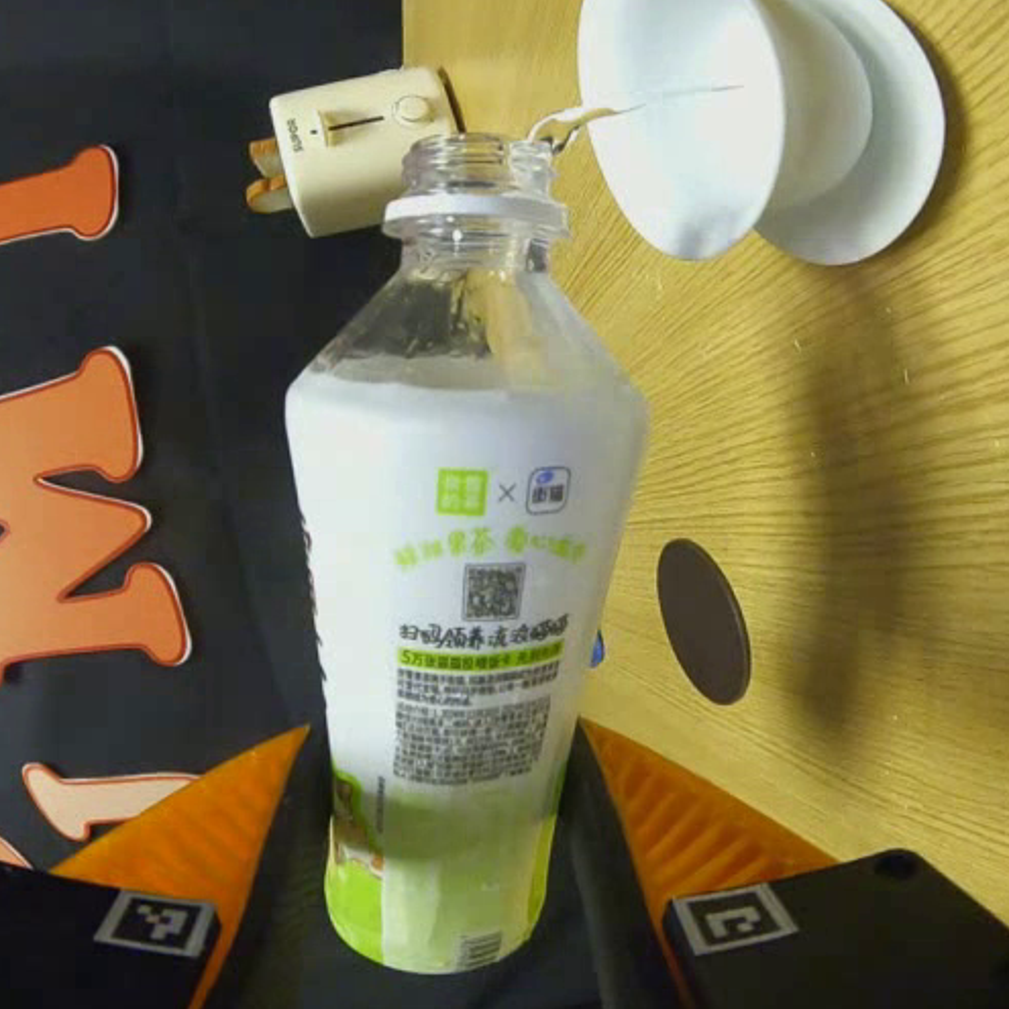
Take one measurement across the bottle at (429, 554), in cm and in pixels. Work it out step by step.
True size ~ 4.6 cm
Endpoints: (310, 564), (619, 539)
Apparent size = sqrt((619 - 310)**2 + (564 - 539)**2) = 310 px
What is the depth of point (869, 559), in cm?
18.9
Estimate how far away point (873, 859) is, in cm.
6.1
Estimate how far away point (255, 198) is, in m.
0.597
